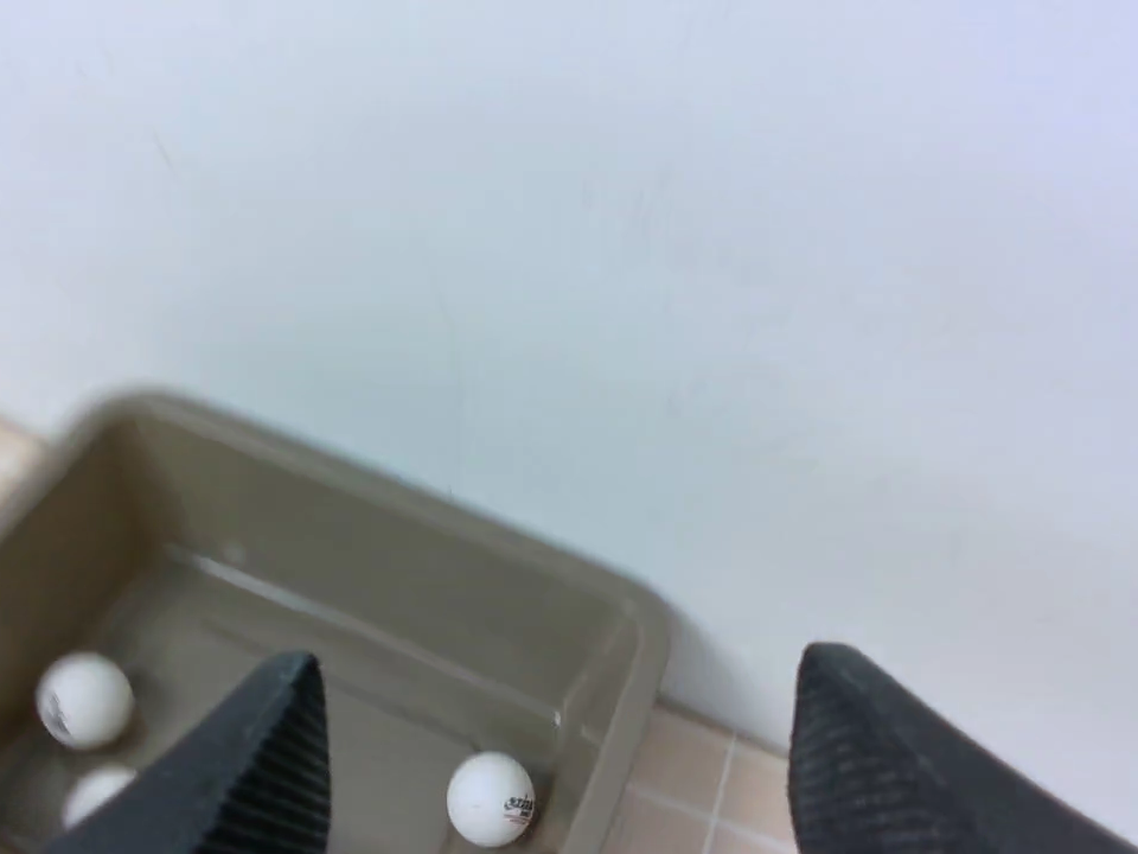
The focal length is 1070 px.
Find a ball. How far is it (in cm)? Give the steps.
Pixel: (490, 792)
Edge pixels: (447, 800), (534, 800)
Size in the image = 534 - 447 = 87 px
Real size: about 4.0 cm
Distance from the camera = focal length * real size / size in the image = 1070 * 4.0 / 87 = 49.2 cm
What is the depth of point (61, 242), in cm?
49.1
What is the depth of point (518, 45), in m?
0.331
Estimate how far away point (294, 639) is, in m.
0.559
